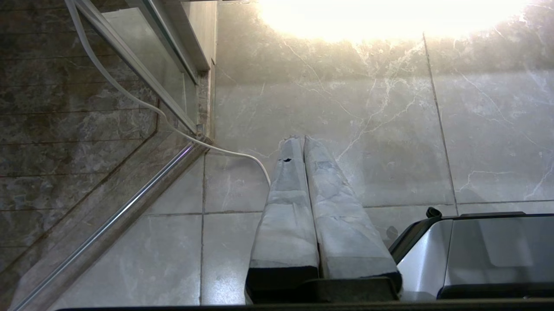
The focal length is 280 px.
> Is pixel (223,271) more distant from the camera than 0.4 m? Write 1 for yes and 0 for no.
1
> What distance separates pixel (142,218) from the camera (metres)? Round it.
0.62 m
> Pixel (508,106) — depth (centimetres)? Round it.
68 cm
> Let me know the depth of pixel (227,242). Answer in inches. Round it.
24 in
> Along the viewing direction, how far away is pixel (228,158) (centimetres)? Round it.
66 cm
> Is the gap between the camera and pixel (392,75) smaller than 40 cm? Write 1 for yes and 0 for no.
0
